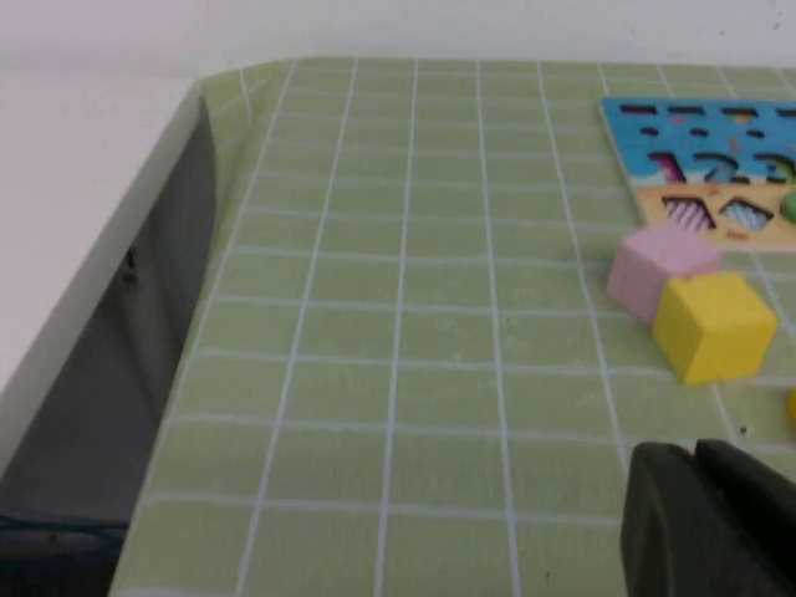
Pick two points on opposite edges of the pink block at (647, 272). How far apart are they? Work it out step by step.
Actual size ≈ 5.1 cm
Edge pixels: (615, 299), (695, 235)
Size in pixels = √((695 - 615)² + (299 - 235)²) = 102 px
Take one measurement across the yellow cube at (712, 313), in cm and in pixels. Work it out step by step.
Actual size ≈ 4.9 cm
Edge pixels: (707, 274), (721, 378)
Size in pixels = √((721 - 707)² + (378 - 274)²) = 105 px
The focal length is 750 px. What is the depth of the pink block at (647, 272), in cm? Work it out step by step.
Distance = focal length × actual size / size in pixels = 750 × 5.1 / 102 = 37.5 cm
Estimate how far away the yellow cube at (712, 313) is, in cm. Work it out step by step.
Distance = focal length × actual size / size in pixels = 750 × 4.9 / 105 = 35.0 cm
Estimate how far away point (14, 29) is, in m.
0.682
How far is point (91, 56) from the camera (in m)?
0.694
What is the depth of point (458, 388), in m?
0.354
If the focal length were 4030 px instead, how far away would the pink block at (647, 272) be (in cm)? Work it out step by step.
Distance = focal length × actual size / size in pixels = 4030 × 5.1 / 102 = 201.5 cm
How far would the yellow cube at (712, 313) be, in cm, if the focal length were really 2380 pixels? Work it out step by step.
Distance = focal length × actual size / size in pixels = 2380 × 4.9 / 105 = 111.1 cm
